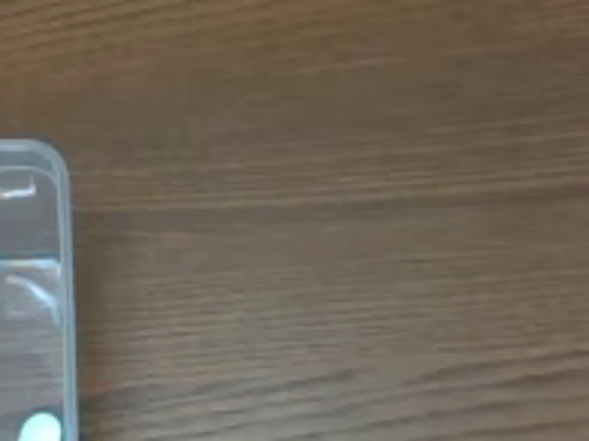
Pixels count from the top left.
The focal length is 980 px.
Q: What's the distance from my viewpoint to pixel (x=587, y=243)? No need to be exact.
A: ~0.53 metres
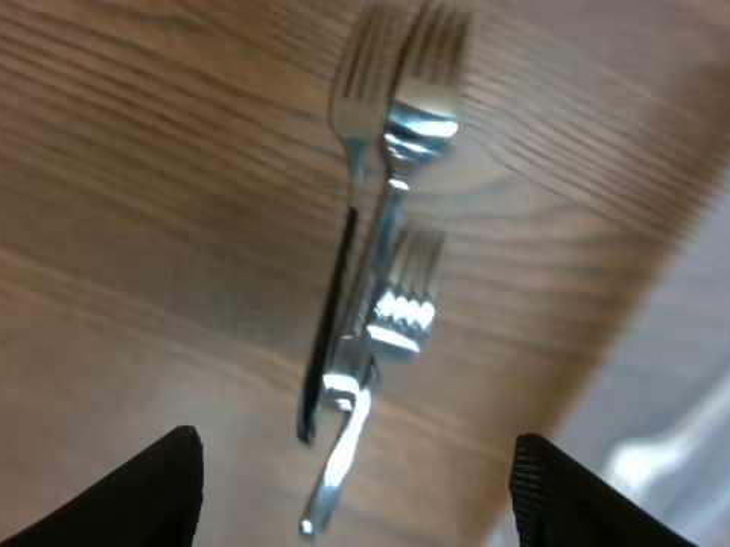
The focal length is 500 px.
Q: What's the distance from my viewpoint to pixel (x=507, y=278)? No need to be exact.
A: ~0.23 metres
